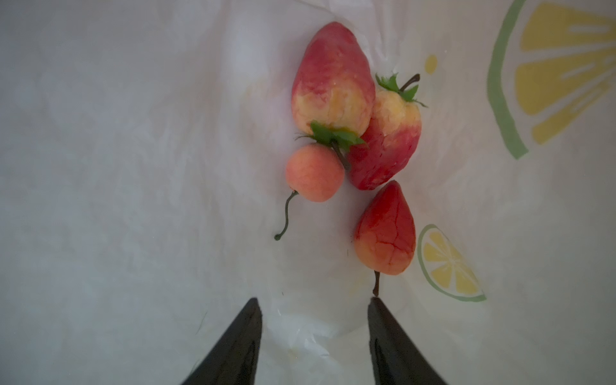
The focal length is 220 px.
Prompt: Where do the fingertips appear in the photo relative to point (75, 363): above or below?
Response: The fingertips appear above point (75, 363) in the photo.

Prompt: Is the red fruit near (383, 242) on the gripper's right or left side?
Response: That's right.

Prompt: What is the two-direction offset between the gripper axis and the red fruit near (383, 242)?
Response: It's 5.8 cm to the right and 2.8 cm down in the gripper's frame.

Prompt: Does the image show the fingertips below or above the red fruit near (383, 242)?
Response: The fingertips appear below the red fruit near (383, 242) in the image.

